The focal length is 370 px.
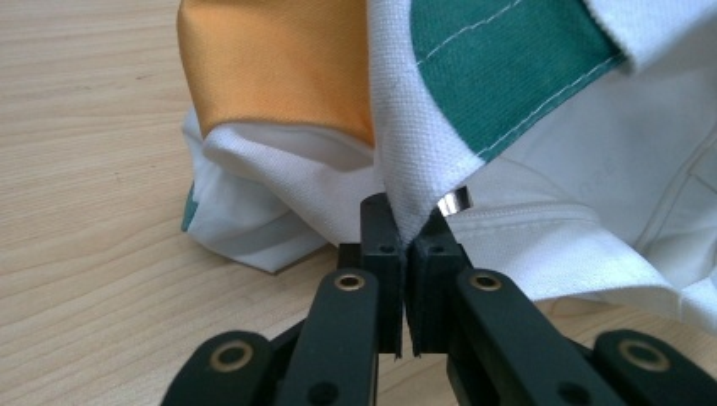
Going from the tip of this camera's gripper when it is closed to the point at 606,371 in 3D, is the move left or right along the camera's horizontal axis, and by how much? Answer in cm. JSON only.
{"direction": "right", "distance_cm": 2.8}

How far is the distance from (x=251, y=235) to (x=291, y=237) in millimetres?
19

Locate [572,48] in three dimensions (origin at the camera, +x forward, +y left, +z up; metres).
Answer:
(0.099, -0.058, 0.042)

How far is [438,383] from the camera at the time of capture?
0.158 metres

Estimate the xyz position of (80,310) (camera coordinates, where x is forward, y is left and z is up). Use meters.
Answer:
(0.161, 0.123, -0.047)

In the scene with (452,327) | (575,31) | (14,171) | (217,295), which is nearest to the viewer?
(452,327)

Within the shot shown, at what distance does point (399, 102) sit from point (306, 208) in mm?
68

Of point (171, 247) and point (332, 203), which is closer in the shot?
point (332, 203)

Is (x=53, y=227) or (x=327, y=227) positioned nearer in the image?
(x=327, y=227)

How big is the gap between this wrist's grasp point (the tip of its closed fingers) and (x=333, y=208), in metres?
0.034

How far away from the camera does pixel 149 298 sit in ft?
0.549

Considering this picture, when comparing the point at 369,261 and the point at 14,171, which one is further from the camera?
the point at 14,171

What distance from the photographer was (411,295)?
3.30 inches

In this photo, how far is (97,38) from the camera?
28.9cm

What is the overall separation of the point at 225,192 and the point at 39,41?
245 millimetres

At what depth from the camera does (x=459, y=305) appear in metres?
0.071

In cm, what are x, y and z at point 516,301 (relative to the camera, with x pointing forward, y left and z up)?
(6.6, -2.8, -1.8)

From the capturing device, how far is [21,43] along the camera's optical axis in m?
0.274

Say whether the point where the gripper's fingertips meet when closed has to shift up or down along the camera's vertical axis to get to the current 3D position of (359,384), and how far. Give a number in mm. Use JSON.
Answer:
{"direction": "down", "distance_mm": 17}

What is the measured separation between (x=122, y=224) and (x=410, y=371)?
0.160 metres

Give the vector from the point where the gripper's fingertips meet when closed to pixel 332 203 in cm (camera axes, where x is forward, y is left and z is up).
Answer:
(2.9, 2.0, 0.7)

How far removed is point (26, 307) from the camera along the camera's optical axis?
0.523 ft

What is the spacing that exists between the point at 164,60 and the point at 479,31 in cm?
27.1

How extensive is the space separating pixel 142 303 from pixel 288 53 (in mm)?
128

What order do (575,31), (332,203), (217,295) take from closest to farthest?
(575,31)
(332,203)
(217,295)

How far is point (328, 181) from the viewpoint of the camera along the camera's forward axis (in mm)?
145

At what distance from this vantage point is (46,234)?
0.181 m
